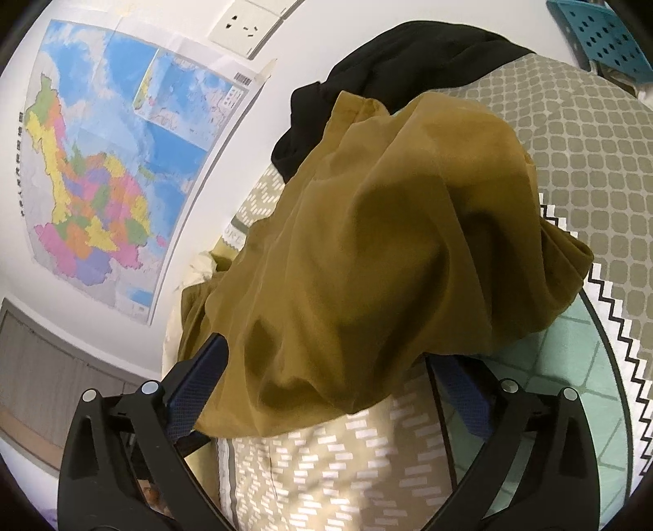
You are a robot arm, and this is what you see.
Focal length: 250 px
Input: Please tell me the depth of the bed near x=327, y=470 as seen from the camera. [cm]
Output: 12.6 cm
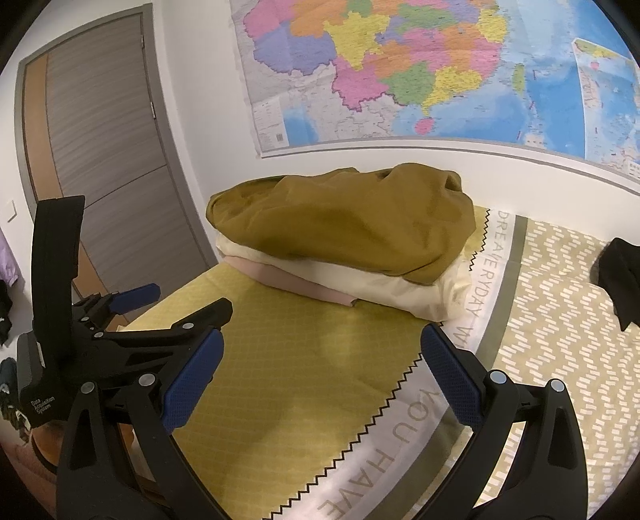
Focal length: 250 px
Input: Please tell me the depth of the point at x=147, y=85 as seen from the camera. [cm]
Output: 80.3 cm
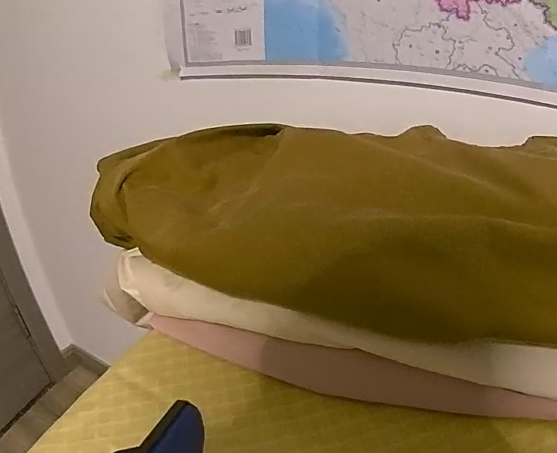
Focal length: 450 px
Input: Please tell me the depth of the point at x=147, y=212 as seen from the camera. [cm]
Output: 33.9 cm
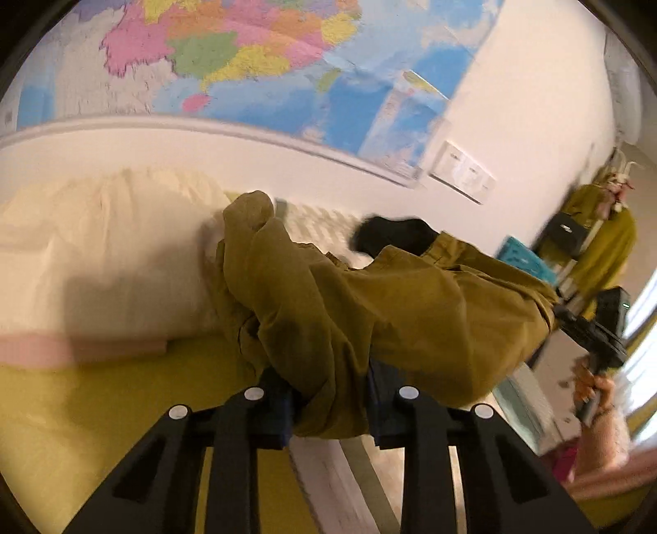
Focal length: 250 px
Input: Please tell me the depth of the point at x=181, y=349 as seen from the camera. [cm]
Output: 20.9 cm
